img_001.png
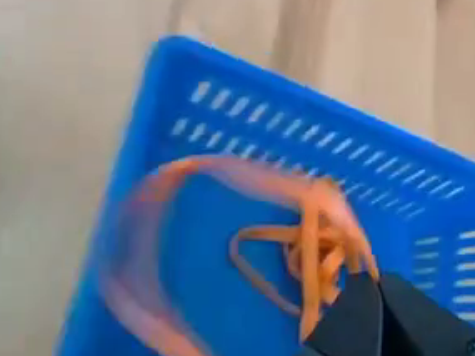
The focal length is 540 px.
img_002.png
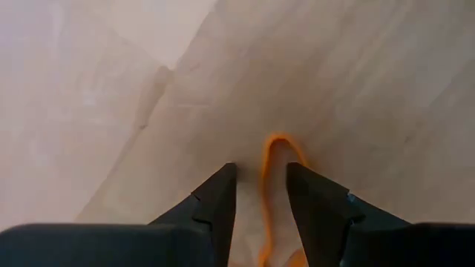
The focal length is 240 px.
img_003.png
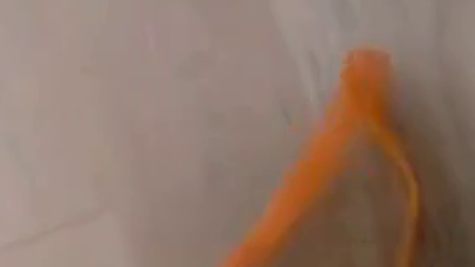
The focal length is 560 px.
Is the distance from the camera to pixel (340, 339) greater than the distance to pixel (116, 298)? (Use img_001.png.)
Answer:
No
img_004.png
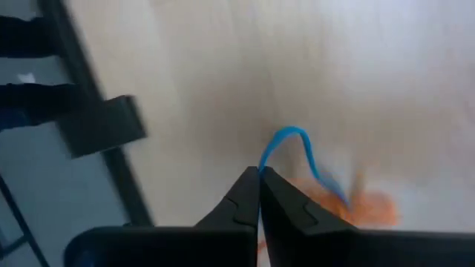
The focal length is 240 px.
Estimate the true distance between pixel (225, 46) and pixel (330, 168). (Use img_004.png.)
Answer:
76 millimetres
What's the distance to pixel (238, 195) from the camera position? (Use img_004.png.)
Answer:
75 millimetres
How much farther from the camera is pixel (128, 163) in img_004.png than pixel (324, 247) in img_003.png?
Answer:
30 millimetres
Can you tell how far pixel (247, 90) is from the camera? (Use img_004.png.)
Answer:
113 millimetres
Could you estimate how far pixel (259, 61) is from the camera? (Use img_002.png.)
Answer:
95 millimetres
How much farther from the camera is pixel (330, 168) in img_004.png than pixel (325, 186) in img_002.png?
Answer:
36 millimetres
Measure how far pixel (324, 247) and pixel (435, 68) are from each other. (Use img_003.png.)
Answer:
41 millimetres
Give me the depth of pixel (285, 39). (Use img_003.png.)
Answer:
113 millimetres
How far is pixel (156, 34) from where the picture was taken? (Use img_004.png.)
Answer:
115 millimetres
